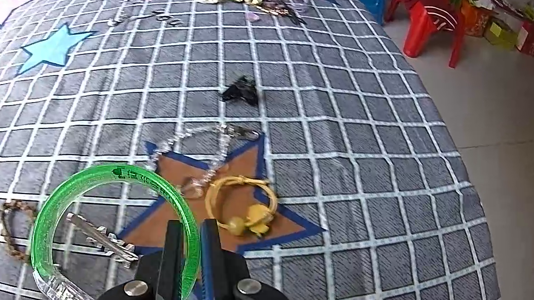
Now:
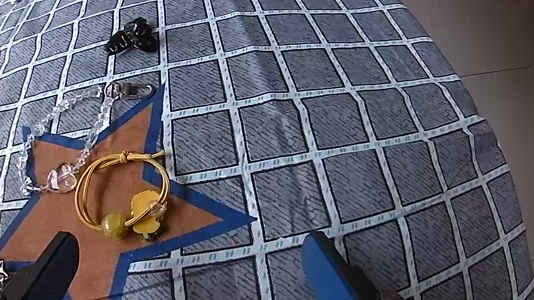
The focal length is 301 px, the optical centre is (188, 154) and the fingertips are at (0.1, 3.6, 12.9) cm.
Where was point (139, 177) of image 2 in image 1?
[251, 195]
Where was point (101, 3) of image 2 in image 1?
[204, 51]
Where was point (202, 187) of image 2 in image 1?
[293, 207]
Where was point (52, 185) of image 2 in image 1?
[181, 192]
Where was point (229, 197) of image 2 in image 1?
[310, 215]
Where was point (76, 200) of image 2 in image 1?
[208, 205]
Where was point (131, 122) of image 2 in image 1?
[242, 156]
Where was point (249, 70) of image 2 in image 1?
[322, 133]
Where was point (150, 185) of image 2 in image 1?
[259, 201]
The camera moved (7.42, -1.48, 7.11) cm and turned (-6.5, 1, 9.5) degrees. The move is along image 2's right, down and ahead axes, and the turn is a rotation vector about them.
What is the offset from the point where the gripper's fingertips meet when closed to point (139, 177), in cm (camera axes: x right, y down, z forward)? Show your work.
In image 1: (251, 195)
Lens distortion: small
Corrected for the turn = (251, 195) rotated by (6.5, -1, -9.5) degrees = (248, 150)
Shift in x = 248 − 139 = 109 px
Pixels from centre = 248 − 188 = 60 px
Depth = (focal length × move right − pixels from centre × move ahead) / shift = (301 × 7.42 − 60 × 7.11) / 109 = (2233.42 − 426.6) / 109 = 1806.82 / 109 = 16.6 cm
Right of the camera = (x − centre x) × depth / focal length = (139 − 188) × 16.6 / 301 = -2.7 cm
Down from the camera = (y − centre y) × depth / focal length = (177 − 154) × 16.6 / 301 = 1.3 cm
Offset = (right, down, depth) − fingertips = (-2.7, 1.3, 16.6) − (0.1, 3.6, 12.9) = (-2.8, -2.3, 3.7) cm
Between the fingers? no
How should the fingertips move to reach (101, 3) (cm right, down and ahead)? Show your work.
In image 1: (204, 51)
Lens distortion: too large to triangulate
Depth ≈ 25.6 cm
Right of the camera ≈ -8.4 cm
Down from the camera ≈ -14.7 cm
Offset = (right, down, depth) − fingertips = (-8.4, -14.7, 25.6) − (0.1, 3.6, 12.9) = (-8.5, -18.3, 12.7) cm
Between the fingers? no
